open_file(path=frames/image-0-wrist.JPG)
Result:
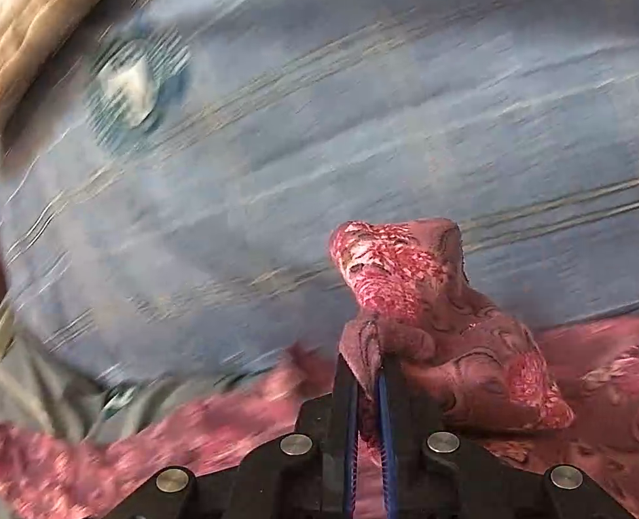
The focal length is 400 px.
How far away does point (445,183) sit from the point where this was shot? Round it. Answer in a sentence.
The distance between the lens and point (445,183) is 27 cm.
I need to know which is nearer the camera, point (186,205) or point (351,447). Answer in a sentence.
Of point (186,205) and point (351,447), the one in front from the camera's view is point (351,447).
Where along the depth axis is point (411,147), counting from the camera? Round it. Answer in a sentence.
The camera is separated from point (411,147) by 27 cm.
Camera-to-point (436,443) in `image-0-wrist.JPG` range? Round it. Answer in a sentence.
Point (436,443) in `image-0-wrist.JPG` sits 8 cm from the camera.
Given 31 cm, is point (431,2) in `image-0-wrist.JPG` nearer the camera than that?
yes
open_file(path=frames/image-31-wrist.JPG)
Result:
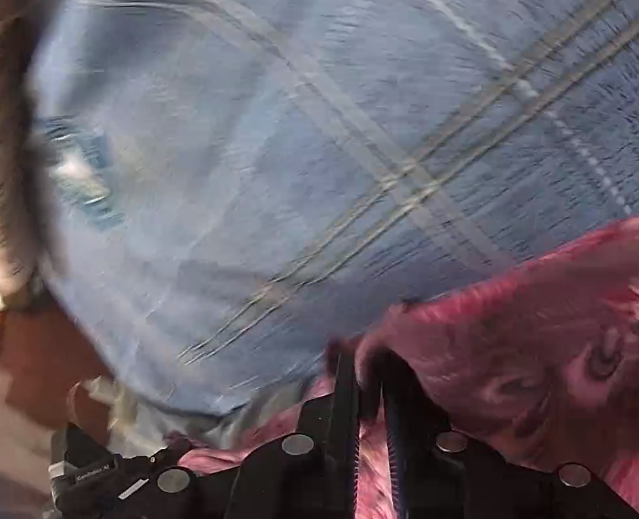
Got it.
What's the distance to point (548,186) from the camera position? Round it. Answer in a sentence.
The distance between the lens and point (548,186) is 14 cm.
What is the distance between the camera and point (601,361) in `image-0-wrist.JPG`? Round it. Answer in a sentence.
Seen from the camera, point (601,361) in `image-0-wrist.JPG` lies at a depth of 21 cm.
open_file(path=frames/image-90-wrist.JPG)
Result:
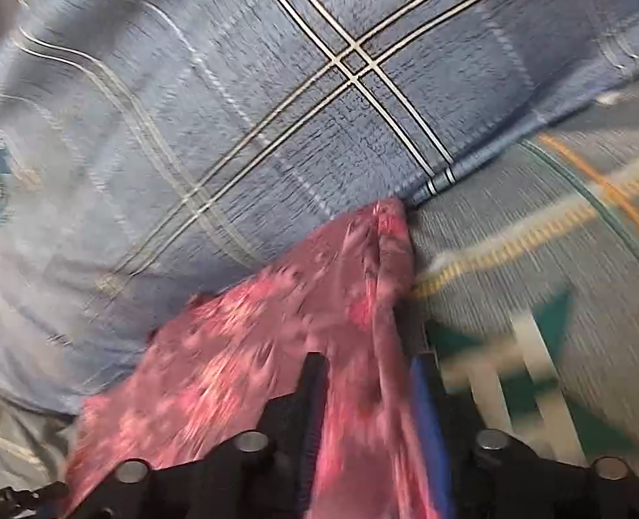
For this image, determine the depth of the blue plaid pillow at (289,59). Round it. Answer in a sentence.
Measured from the camera, the blue plaid pillow at (289,59) is 23 cm away.
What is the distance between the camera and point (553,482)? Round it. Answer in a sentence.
By my estimate, point (553,482) is 6 cm from the camera.
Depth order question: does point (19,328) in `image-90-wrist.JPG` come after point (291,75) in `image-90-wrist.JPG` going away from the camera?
yes
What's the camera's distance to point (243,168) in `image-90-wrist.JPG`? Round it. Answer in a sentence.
Point (243,168) in `image-90-wrist.JPG` is at a depth of 28 cm.
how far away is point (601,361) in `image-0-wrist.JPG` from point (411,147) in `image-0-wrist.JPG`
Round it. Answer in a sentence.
A straight line from point (411,147) in `image-0-wrist.JPG` to point (601,361) in `image-0-wrist.JPG` would be 20 cm long.
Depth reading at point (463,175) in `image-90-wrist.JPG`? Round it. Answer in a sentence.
From where the picture was taken, point (463,175) in `image-90-wrist.JPG` is about 26 cm away.
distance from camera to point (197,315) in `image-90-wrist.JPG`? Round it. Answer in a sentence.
Point (197,315) in `image-90-wrist.JPG` sits 36 cm from the camera.
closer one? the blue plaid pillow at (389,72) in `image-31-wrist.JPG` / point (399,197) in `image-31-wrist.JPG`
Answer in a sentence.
Of point (399,197) in `image-31-wrist.JPG` and the blue plaid pillow at (389,72) in `image-31-wrist.JPG`, the one nearer the lens is the blue plaid pillow at (389,72) in `image-31-wrist.JPG`.
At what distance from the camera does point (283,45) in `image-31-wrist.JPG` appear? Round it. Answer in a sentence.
Point (283,45) in `image-31-wrist.JPG` appears at a camera distance of 15 cm.
